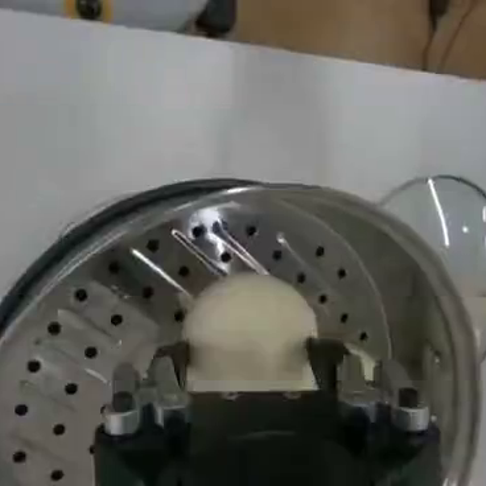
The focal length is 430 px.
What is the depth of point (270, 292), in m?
0.212
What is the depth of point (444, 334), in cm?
26.5
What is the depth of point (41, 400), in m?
0.235
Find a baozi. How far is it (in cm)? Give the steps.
Location: (248, 330)
Edge pixels: (182, 332), (317, 332)
Span in pixels = 317 - 182 = 135 px
Real span ≈ 6.6 cm
Distance = focal length · real span / span in pixels = 430 · 6.6 / 135 = 21.0 cm
